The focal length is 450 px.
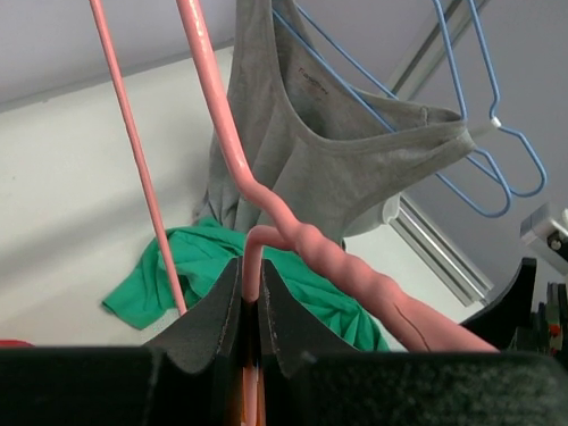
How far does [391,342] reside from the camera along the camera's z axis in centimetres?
62.2

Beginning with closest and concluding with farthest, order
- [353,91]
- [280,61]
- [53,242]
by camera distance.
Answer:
[353,91] → [280,61] → [53,242]

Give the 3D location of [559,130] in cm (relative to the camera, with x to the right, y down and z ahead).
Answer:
(34.8, -10.5, 58.4)

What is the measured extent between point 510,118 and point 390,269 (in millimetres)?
270

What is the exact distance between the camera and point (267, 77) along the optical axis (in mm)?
471

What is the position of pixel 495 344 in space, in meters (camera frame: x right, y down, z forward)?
(0.183, 0.114, 0.394)

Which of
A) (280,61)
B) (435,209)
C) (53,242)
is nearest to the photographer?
(280,61)

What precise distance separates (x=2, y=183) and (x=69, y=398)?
653mm

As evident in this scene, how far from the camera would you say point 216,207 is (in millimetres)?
603

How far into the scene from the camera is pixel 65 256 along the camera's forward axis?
21.58 inches

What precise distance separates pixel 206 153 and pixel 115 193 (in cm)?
15.7

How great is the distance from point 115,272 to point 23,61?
0.341 metres

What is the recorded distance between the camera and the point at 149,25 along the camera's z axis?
2.371 ft

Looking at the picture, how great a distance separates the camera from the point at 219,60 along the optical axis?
82.3 centimetres

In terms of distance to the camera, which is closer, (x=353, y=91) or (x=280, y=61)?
(x=353, y=91)

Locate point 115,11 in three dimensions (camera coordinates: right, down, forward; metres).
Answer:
(-0.256, -0.305, 0.658)

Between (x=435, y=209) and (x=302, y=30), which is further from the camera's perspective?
(x=435, y=209)

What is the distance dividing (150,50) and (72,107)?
18.0cm

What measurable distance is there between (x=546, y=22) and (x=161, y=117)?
54.1 cm

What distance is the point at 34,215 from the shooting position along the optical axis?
1.845 ft

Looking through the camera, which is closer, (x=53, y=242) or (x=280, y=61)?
(x=280, y=61)

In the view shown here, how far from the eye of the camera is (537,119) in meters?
0.598

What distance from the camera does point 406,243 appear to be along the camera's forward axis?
0.731 metres
